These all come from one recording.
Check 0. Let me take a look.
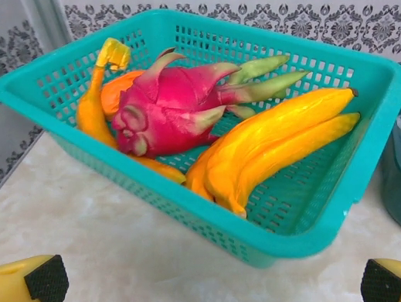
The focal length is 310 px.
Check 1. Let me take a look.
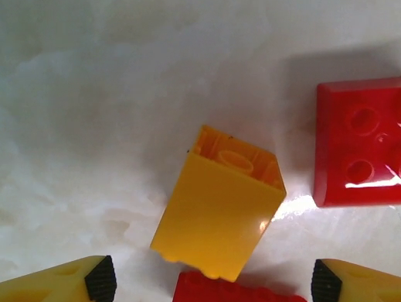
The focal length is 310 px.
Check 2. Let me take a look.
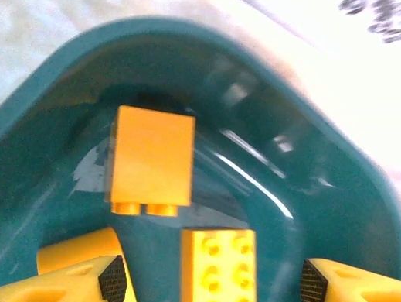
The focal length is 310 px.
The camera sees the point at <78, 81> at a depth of 0.100 meters.
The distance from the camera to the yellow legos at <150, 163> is 0.126 meters.
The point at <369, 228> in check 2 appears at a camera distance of 0.137 meters.
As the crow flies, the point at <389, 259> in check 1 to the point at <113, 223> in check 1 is 0.123 meters.
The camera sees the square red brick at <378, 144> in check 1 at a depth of 0.091 meters.
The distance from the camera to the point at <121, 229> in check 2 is 0.145 meters.
